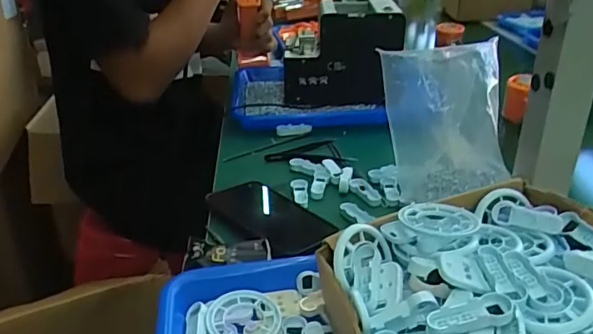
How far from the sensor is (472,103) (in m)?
0.509

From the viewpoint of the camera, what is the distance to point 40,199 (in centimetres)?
128.6

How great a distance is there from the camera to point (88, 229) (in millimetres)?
1034

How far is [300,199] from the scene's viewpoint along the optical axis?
571 mm

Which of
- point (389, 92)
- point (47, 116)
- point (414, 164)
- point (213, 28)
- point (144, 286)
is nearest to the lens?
point (389, 92)

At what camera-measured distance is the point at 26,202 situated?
1.412 metres

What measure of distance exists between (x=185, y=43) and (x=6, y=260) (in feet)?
3.484

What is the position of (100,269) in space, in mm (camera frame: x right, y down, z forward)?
(-383, 200, 1039)

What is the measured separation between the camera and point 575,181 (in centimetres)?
47.2

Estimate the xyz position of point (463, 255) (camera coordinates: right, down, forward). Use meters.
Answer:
(0.113, 0.060, 0.361)

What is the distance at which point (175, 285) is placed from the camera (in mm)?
424

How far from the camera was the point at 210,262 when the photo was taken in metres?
0.450

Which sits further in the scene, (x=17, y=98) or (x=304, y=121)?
(x=17, y=98)

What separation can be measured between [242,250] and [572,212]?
0.267 m

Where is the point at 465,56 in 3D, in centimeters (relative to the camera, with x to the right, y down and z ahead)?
(15.2, -10.0, 47.8)

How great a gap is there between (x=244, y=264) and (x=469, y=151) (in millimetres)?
257

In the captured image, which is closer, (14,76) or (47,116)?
(47,116)

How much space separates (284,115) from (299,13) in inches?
22.50

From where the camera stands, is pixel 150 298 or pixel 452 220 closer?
pixel 452 220

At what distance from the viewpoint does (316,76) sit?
0.781 metres

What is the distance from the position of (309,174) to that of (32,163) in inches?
34.77

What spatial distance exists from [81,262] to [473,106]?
83.1 cm

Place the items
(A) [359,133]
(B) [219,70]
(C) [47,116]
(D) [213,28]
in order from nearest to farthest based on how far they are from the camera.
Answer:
(A) [359,133] → (D) [213,28] → (C) [47,116] → (B) [219,70]
